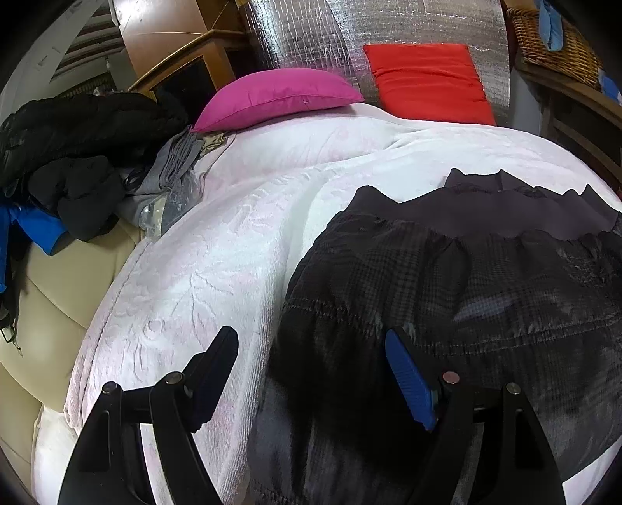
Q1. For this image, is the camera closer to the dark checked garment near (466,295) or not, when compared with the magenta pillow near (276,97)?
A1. yes

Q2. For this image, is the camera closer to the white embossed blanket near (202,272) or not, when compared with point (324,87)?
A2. yes

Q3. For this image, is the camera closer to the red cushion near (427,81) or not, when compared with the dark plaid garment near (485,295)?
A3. no

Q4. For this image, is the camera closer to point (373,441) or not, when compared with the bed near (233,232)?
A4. yes

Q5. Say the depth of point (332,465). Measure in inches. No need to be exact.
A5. about 3 inches

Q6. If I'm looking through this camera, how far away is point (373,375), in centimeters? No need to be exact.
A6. about 11 centimeters

